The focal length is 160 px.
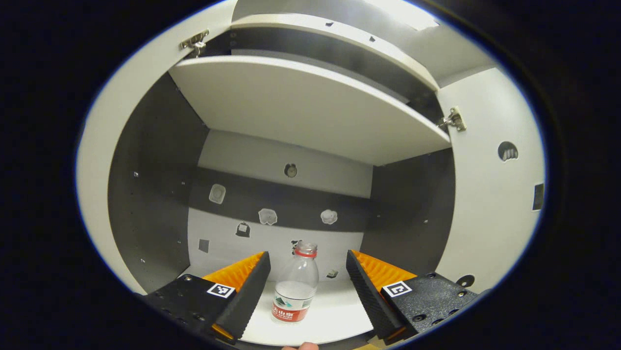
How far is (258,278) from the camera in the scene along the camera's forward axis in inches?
3.91

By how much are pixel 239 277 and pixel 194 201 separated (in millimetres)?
318

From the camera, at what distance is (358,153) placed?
0.386 meters

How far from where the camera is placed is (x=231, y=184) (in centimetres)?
33.9

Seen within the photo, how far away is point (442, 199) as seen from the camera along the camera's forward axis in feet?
0.703

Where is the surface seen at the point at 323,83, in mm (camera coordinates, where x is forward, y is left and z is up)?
(161, -16, 127)

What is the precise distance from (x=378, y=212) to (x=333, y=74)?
0.388 meters

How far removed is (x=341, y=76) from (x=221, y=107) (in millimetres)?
218

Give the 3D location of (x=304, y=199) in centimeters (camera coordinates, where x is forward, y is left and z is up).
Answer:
(39.1, 1.6, -7.0)

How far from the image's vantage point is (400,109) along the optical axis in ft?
0.578

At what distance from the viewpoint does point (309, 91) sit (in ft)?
0.595

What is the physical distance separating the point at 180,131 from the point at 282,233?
34.8cm

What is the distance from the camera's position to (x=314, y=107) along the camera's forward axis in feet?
0.721

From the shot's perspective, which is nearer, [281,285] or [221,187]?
[281,285]

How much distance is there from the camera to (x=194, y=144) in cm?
27.6

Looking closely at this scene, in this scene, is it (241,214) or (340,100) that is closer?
(340,100)

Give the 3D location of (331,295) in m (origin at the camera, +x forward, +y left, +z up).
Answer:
(0.308, -0.060, -0.378)

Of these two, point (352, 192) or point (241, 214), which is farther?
point (352, 192)

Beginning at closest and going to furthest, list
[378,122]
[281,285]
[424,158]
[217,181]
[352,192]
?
[281,285], [378,122], [424,158], [217,181], [352,192]

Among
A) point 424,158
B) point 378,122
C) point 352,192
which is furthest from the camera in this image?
point 352,192

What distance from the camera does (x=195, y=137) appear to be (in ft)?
0.891

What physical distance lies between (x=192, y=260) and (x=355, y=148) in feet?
1.816

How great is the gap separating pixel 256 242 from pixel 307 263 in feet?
0.698
